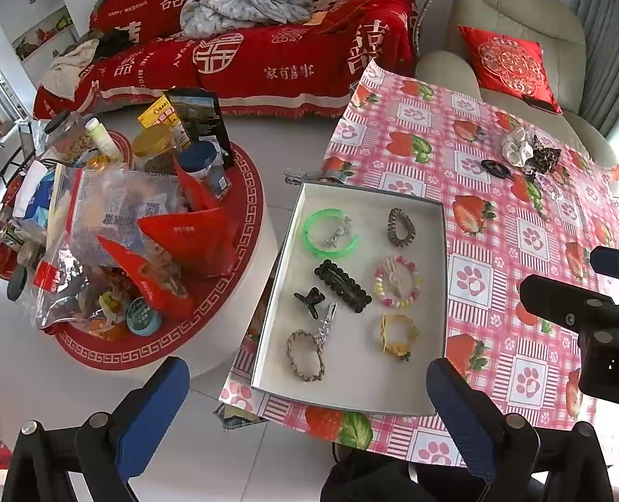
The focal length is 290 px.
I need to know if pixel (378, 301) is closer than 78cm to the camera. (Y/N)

Y

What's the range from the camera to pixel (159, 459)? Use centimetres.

67.9cm, roughly.

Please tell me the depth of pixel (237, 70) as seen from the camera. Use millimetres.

Maybe 1118mm.

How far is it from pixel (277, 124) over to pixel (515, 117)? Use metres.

I'd say 1.075m.

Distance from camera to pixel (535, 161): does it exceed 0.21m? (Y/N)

Y

